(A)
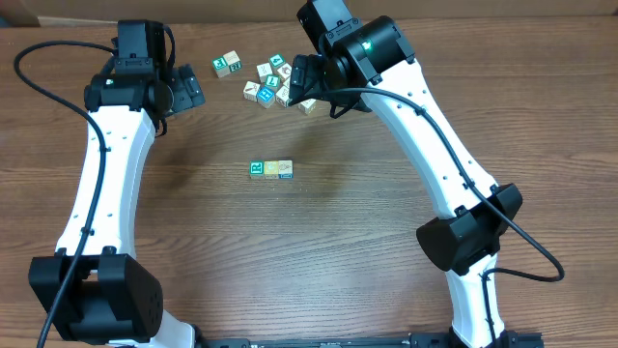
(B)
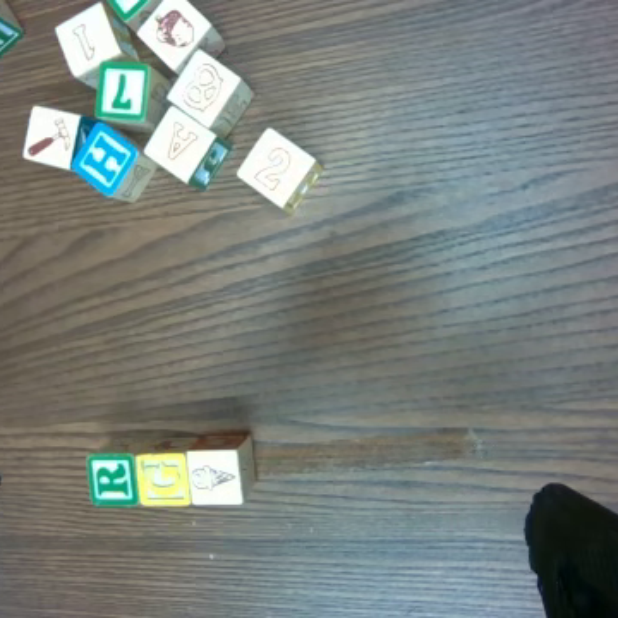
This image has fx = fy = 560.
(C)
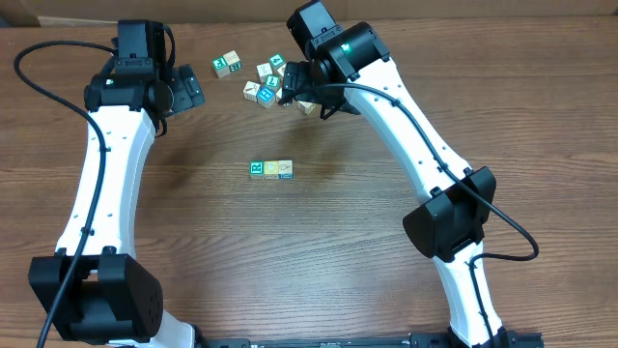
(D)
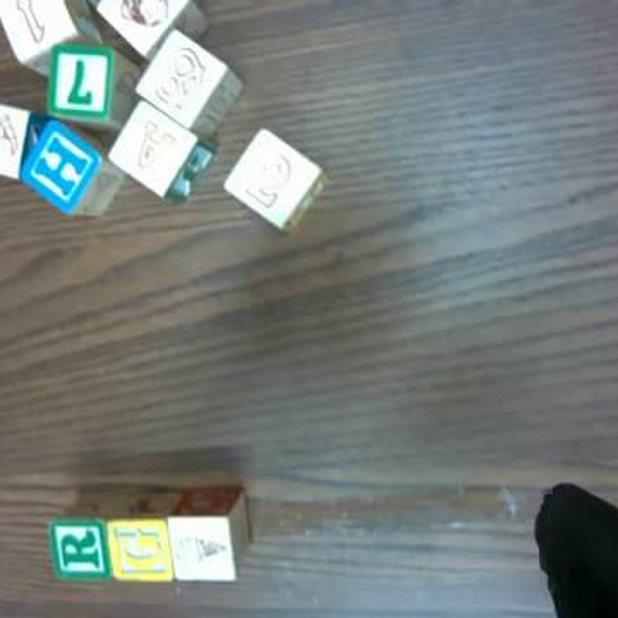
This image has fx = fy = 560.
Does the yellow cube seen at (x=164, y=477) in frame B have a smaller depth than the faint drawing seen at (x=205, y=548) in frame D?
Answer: No
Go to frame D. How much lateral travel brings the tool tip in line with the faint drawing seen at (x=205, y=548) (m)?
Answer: Left 0.032 metres
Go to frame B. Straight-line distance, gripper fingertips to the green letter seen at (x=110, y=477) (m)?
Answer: 0.246 metres
